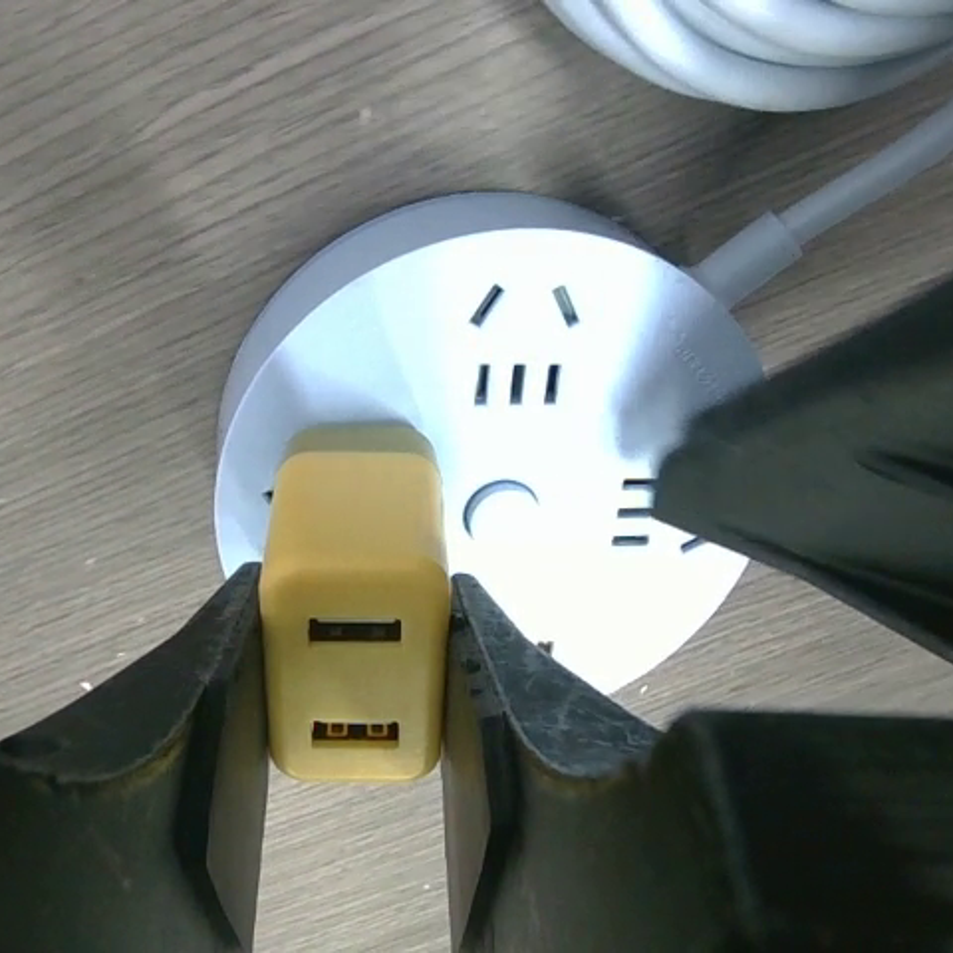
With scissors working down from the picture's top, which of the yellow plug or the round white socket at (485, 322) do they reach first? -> the round white socket
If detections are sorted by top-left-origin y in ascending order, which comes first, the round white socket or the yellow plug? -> the round white socket
